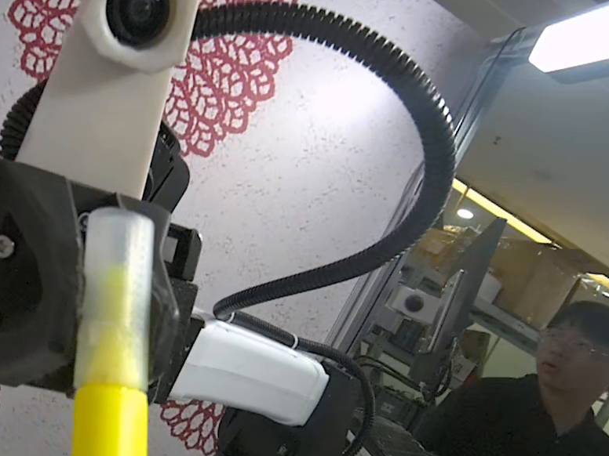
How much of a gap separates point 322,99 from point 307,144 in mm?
61

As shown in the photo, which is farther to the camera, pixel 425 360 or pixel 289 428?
pixel 425 360

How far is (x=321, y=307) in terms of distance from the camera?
2.772 ft

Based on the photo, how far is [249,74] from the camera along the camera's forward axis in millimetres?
780

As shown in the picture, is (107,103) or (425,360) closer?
(107,103)

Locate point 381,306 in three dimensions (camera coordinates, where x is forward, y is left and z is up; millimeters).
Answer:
(883, -104, -115)

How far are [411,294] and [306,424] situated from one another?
443mm

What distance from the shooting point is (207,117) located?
0.76 m

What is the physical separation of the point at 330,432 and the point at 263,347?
0.12 m

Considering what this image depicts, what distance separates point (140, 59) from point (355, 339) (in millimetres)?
723

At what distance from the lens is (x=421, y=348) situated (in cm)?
85.1

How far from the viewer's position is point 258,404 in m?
0.42

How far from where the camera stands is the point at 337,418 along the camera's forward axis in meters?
0.48

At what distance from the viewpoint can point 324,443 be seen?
475 millimetres

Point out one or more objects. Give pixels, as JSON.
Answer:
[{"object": "short clear plastic cap", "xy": [119, 291]}]

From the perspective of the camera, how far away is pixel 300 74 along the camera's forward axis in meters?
0.81

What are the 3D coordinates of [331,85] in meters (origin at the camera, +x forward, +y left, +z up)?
(0.836, -0.025, 0.185)

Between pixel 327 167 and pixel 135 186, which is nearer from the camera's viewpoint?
pixel 135 186
